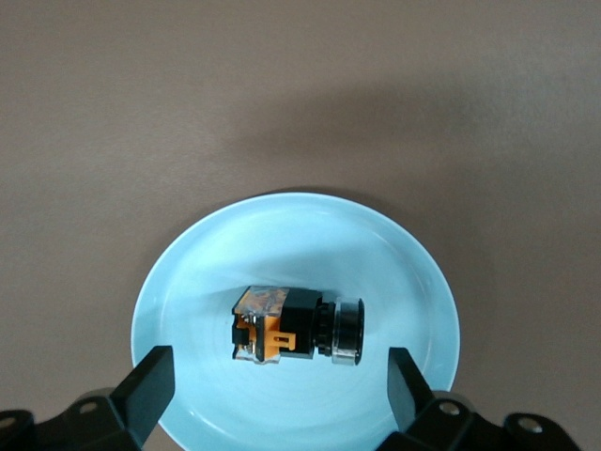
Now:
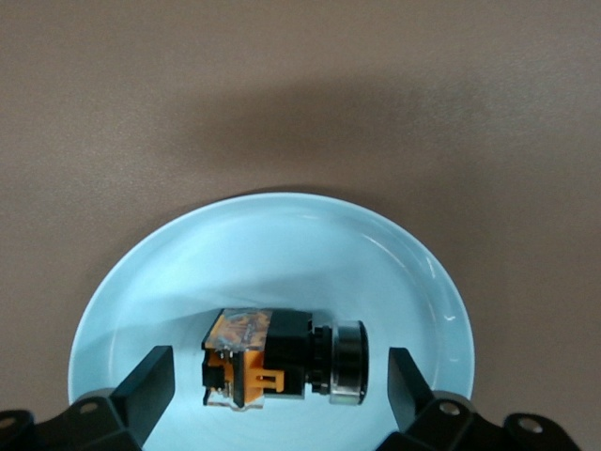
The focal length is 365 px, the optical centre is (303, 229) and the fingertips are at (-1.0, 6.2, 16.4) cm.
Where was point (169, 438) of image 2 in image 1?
[204, 386]
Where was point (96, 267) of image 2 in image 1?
[151, 249]
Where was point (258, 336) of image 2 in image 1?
[276, 306]
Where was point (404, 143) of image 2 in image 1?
[403, 149]
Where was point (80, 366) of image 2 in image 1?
[139, 327]
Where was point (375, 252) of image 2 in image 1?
[376, 243]
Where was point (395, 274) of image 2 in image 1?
[393, 263]
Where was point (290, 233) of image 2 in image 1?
[306, 225]
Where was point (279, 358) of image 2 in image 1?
[291, 324]
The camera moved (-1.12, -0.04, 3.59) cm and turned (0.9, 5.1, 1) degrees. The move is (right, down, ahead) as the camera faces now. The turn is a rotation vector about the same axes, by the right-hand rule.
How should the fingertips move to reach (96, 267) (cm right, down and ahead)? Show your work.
In image 1: (151, 249)
Lens distortion: small
Corrected for the turn = (151, 249) rotated by (-0.9, -5.1, -1) degrees = (112, 259)
Parallax in x = 112 − 96 = 16 px
Pixels from centre = 112 − 303 = -191 px
Depth = (focal length × move right − pixels from centre × move ahead) ÷ parallax = (365 × (-1.12) − (-191) × 3.59) ÷ 16 = (-408.8 − (-685.69)) ÷ 16 = 276.89 ÷ 16 = 17.3 cm
Right of the camera = (x − centre x) × depth ÷ focal length = (96 − 303) × 17.3 ÷ 365 = -9.8 cm
Down from the camera = (y − centre y) × depth ÷ focal length = (267 − 229) × 17.3 ÷ 365 = 1.8 cm
Offset = (right, down, depth) − fingertips = (-9.8, 1.8, 17.3) − (-1.0, 6.2, 16.4) = (-8.8, -4.4, 0.9) cm
Between the fingers? no
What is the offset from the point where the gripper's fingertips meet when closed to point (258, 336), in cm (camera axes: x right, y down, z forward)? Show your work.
In image 1: (276, 306)
Lens distortion: small
Corrected for the turn = (276, 306) rotated by (-0.9, -5.1, -1) degrees = (244, 314)
Parallax in y = 314 − 336 = -22 px
Pixels from centre = 314 − 229 = 85 px
Depth = (focal length × move down − pixels from centre × move ahead) ÷ parallax = (365 × (-0.04) − 85 × 3.59) ÷ (-22) = (-14.6 − 305.15) ÷ (-22) = -319.75 ÷ (-22) = 14.5 cm
Right of the camera = (x − centre x) × depth ÷ focal length = (258 − 303) × 14.5 ÷ 365 = -1.8 cm
Down from the camera = (y − centre y) × depth ÷ focal length = (336 − 229) × 14.5 ÷ 365 = 4.3 cm
Offset = (right, down, depth) − fingertips = (-1.8, 4.3, 14.5) − (-1.0, 6.2, 16.4) = (-0.8, -1.9, -1.9) cm
Between the fingers? no
